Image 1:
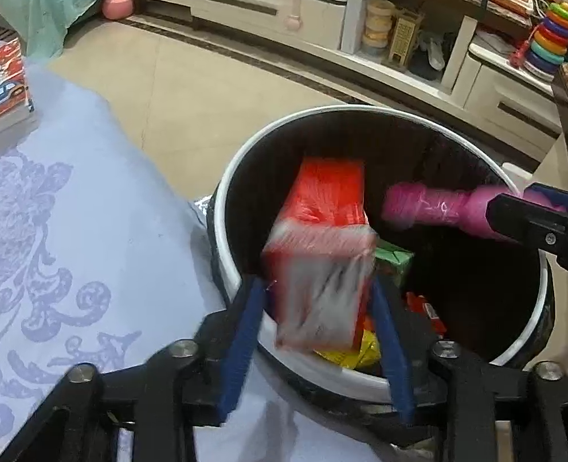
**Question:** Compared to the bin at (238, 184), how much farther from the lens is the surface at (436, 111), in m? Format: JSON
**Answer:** {"estimate_m": 0.840}

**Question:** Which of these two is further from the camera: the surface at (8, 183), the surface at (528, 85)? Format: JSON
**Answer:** {"estimate": "surface at (528, 85)"}

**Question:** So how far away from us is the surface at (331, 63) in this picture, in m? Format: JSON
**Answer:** {"estimate_m": 1.156}

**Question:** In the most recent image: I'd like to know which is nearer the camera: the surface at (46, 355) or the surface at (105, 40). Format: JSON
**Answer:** {"estimate": "surface at (46, 355)"}

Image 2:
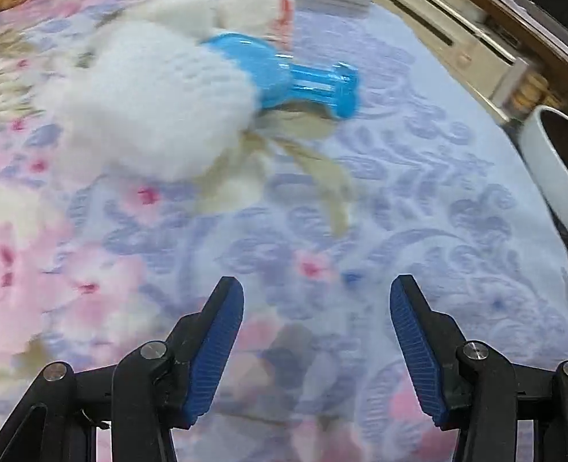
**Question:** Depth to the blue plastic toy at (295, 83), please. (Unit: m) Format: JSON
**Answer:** {"estimate_m": 0.196}

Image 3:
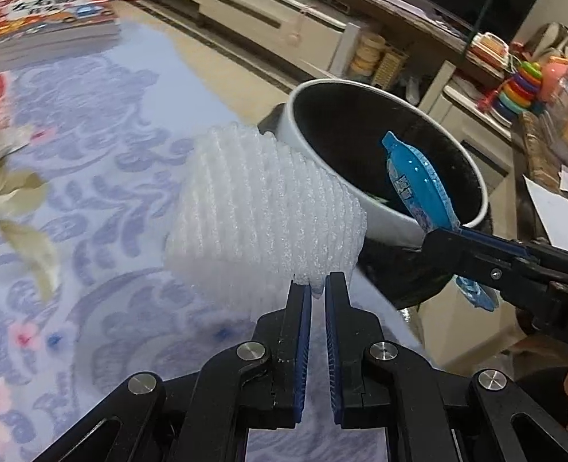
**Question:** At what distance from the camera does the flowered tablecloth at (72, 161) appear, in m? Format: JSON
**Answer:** {"estimate_m": 0.213}

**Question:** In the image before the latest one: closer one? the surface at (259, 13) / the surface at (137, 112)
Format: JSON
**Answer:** {"estimate": "surface at (137, 112)"}

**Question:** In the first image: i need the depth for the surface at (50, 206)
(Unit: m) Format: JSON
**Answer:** {"estimate_m": 0.209}

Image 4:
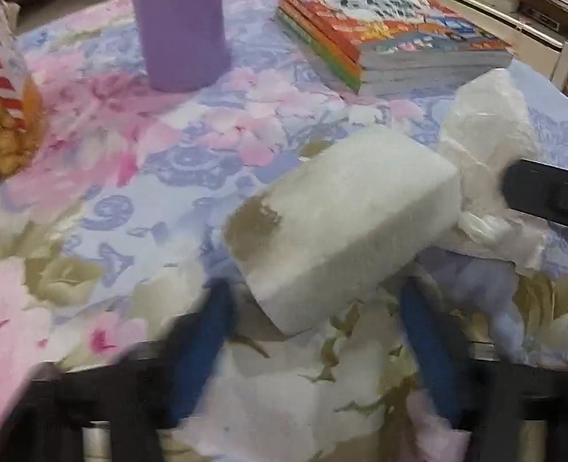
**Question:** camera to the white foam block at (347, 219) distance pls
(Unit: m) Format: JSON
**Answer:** {"estimate_m": 0.107}

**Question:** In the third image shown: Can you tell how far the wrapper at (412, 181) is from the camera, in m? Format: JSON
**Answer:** {"estimate_m": 0.153}

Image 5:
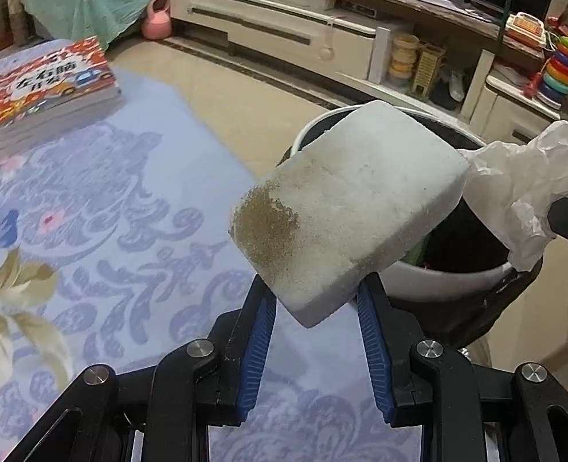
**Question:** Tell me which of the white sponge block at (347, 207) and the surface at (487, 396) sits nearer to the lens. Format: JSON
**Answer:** {"estimate": "surface at (487, 396)"}

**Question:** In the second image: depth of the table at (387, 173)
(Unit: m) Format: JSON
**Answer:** {"estimate_m": 0.201}

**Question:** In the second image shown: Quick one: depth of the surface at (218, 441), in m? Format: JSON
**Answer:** {"estimate_m": 0.115}

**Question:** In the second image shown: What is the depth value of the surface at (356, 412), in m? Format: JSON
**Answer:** {"estimate_m": 0.130}

